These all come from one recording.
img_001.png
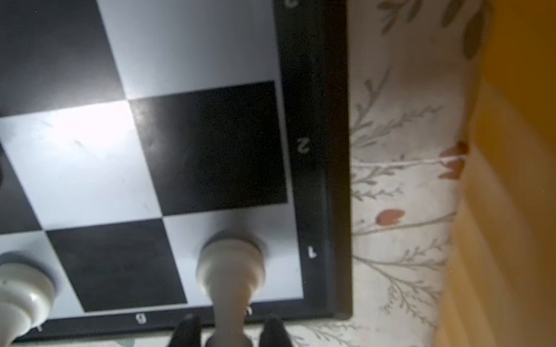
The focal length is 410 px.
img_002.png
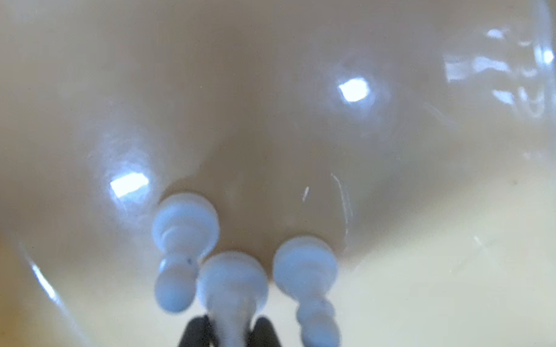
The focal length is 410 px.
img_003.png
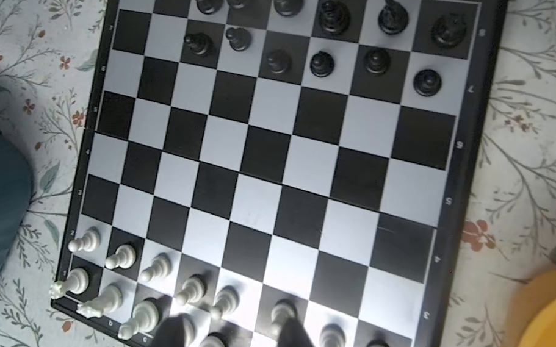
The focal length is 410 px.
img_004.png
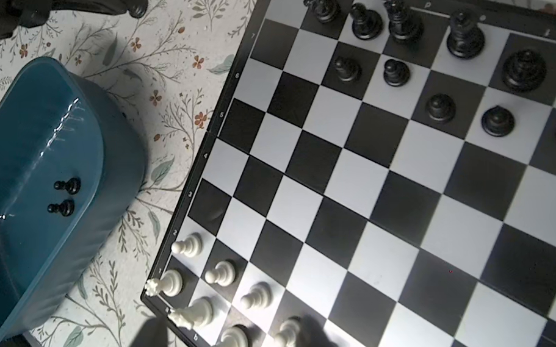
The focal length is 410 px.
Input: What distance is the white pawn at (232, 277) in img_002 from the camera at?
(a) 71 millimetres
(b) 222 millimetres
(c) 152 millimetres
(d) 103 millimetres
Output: d
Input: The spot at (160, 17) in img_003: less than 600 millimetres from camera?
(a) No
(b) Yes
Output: b
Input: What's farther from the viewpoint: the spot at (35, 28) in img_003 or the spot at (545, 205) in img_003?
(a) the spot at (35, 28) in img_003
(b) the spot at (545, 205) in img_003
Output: a
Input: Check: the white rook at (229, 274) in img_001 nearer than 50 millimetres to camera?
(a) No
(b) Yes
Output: a
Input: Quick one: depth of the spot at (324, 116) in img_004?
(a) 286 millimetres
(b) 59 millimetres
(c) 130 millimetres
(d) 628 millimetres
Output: a
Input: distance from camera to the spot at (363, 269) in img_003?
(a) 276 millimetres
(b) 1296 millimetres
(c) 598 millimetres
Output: a
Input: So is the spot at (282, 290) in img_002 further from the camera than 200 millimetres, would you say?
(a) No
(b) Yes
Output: a
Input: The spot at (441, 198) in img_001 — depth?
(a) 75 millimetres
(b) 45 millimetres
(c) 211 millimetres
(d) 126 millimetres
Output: d
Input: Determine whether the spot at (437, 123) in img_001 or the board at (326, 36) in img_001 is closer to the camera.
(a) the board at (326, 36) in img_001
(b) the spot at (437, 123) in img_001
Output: a
